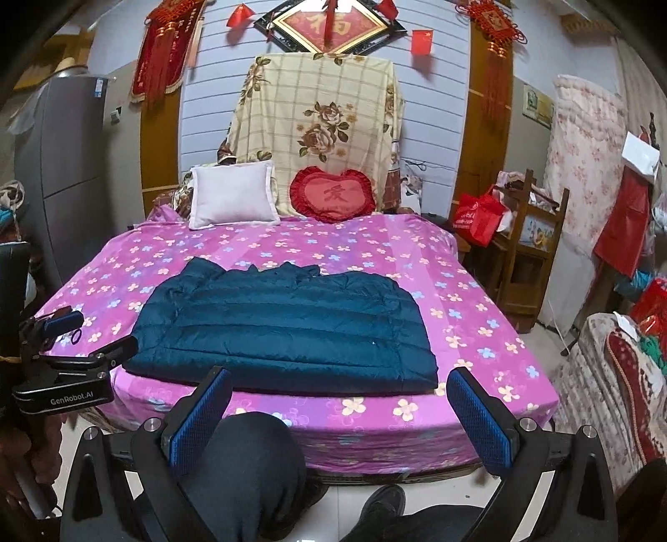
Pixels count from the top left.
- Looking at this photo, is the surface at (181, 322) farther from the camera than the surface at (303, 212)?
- No
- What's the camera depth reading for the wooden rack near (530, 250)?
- About 107.3 centimeters
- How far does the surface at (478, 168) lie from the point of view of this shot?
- About 124.8 centimeters
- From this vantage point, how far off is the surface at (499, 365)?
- About 45.8 centimeters
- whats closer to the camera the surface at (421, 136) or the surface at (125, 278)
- The surface at (125, 278)
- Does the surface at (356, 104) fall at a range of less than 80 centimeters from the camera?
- No
